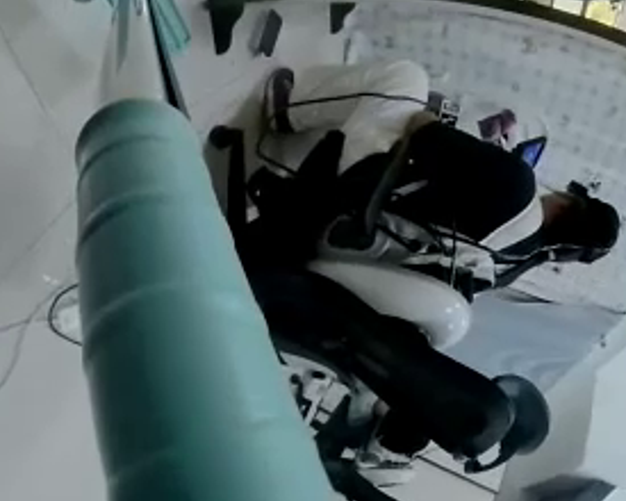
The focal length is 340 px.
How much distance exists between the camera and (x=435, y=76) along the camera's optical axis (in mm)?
1349

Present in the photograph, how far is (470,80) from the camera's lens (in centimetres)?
136.4

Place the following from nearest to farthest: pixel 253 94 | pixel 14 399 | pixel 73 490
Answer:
pixel 14 399 < pixel 73 490 < pixel 253 94

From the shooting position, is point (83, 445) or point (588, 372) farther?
point (588, 372)

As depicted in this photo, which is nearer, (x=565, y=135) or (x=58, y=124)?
(x=58, y=124)

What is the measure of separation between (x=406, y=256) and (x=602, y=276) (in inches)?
58.42

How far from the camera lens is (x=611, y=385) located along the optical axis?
98.13 inches

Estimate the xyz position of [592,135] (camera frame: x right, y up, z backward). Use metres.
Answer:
(1.086, 0.547, -1.208)

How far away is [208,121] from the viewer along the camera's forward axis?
1005mm

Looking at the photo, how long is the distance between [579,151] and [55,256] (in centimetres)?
178.4

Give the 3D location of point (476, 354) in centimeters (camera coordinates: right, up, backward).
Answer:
(117.3, -67.9, -221.5)

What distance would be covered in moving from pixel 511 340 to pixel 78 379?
2287 millimetres

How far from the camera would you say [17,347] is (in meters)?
0.60

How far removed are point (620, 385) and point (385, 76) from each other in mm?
3601

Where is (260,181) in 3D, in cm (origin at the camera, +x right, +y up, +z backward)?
(-11.5, 15.5, -79.7)

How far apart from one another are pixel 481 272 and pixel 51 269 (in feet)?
3.00

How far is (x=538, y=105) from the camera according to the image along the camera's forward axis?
127.3cm

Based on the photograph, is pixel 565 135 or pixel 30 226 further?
pixel 565 135

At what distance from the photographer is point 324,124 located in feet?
3.56

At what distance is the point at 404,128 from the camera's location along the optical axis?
0.86m

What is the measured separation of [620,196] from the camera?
1.26 meters

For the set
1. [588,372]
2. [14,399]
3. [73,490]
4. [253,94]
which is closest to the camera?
[14,399]

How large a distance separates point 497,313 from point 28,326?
7.150ft
